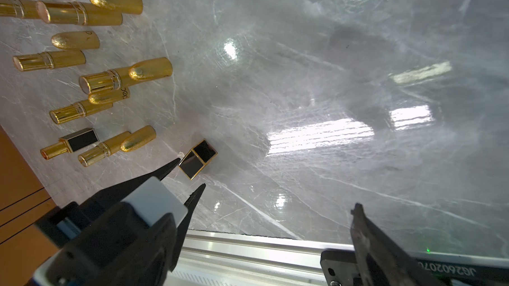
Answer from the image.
<question>left or right of the jaws: the gold lipsticks at (x=98, y=80)</question>
<answer>Left</answer>
<question>Is it an upward or downward move in the gripper's image to point at the gold lipsticks at (x=98, y=80)?</question>
<answer>Up</answer>
<question>How much more must the gripper move forward for its fingers to be level with the gold lipsticks at (x=98, y=80), in centimeters? Round it.</question>
<answer>10 cm</answer>
